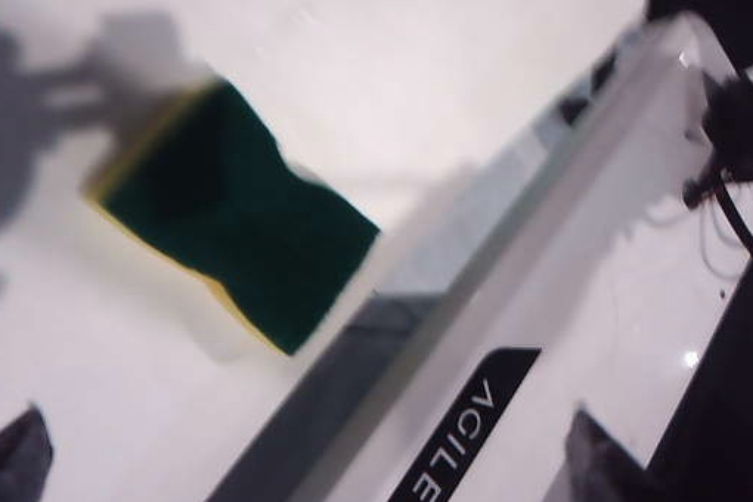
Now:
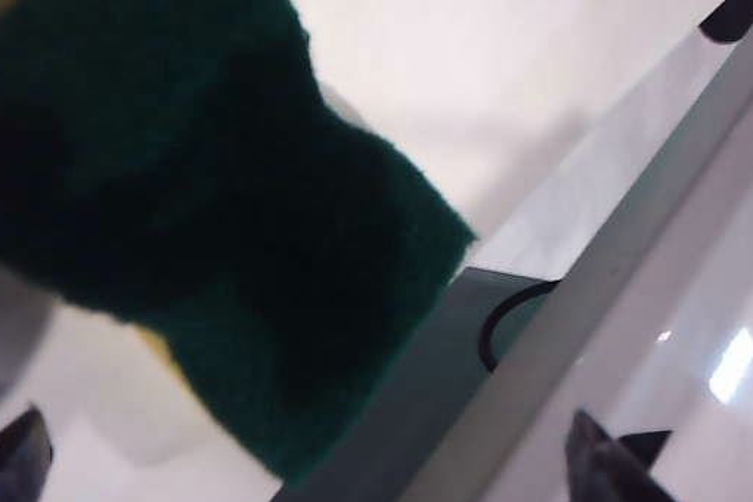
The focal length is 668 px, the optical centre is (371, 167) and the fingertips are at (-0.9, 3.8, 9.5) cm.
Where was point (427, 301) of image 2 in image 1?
[355, 265]
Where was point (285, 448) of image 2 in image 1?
[286, 333]
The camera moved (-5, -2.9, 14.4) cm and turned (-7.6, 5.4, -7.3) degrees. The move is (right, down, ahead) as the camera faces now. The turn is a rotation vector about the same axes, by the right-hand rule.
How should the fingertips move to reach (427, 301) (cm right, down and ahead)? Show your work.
Match in image 1: (355, 265)
Lens distortion: small
Without the rotation = (355, 265) rotated by (7.6, -5.4, 7.3) degrees = (286, 169)
Shift in x = 286 - 427 = -141 px
Pixels from centre = 286 - 371 = -85 px
Depth = (focal length × move right - pixels from centre × move ahead) / shift = (668 × (-5) - (-85) × 14.4) / (-141) = (-3340 - (-1224)) / (-141) = -2116 / (-141) = 15.0 cm
Right of the camera = (x - centre x) × depth / focal length = (427 - 371) × 15.0 / 668 = 1.3 cm
Down from the camera = (y - centre y) × depth / focal length = (301 - 167) × 15.0 / 668 = 3.0 cm
Offset = (right, down, depth) - fingertips = (1.3, 3.0, 15.0) - (-0.9, 3.8, 9.5) = (2.2, -0.8, 5.5) cm
Is that point where the fingertips would close? no
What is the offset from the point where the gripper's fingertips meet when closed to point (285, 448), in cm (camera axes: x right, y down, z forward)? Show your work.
Match in image 1: (286, 333)
Lens distortion: small
Without the rotation = (286, 333) rotated by (7.6, -5.4, 7.3) degrees = (209, 228)
Shift in y = 228 - 448 = -220 px
Pixels from centre = 228 - 167 = 61 px
Depth = (focal length × move down - pixels from centre × move ahead) / shift = (668 × (-2.9) - 61 × 14.4) / (-220) = (-1937.2 - 878.4) / (-220) = -2815.6 / (-220) = 12.8 cm
Right of the camera = (x - centre x) × depth / focal length = (285 - 371) × 12.8 / 668 = -1.6 cm
Down from the camera = (y - centre y) × depth / focal length = (448 - 167) × 12.8 / 668 = 5.4 cm
Offset = (right, down, depth) - fingertips = (-1.6, 5.4, 12.8) - (-0.9, 3.8, 9.5) = (-0.7, 1.6, 3.3) cm
Is that point where the fingertips would close? no
